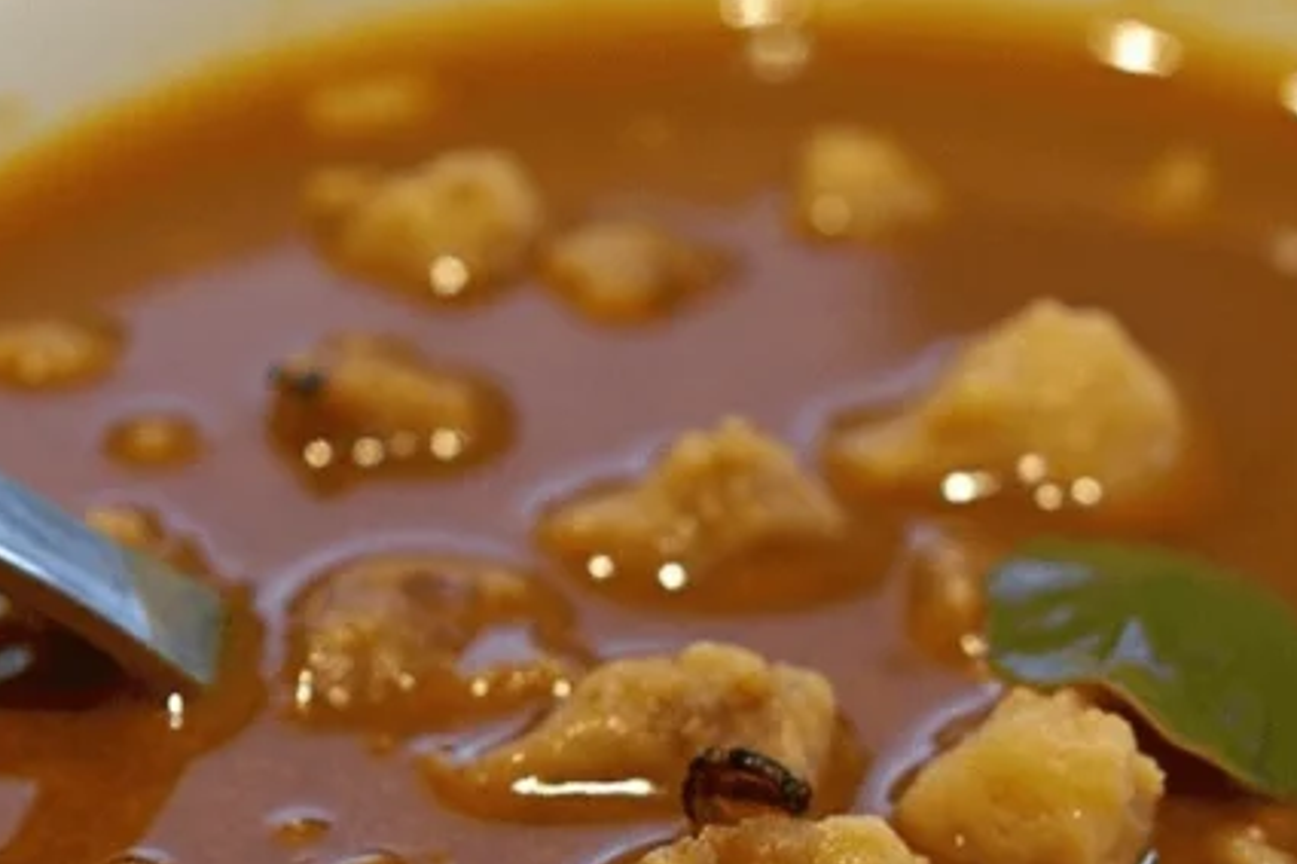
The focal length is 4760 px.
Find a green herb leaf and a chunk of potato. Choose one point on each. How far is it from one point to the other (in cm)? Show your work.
Green herb leaf: pixel (1179, 657), depth ≈ 29.3 cm
Chunk of potato: pixel (651, 734), depth ≈ 28.3 cm
Gap in the image plane ≈ 3.3 cm
Depth gap = 29.3 − 28.3 = 1.0 cm
Straight-line distance = √(gap in the image plane² + depth gap²) = √(3.3² + 1.0²) = 3.4 cm
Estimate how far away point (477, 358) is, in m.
0.328
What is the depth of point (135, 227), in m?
0.339
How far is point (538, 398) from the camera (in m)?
0.324
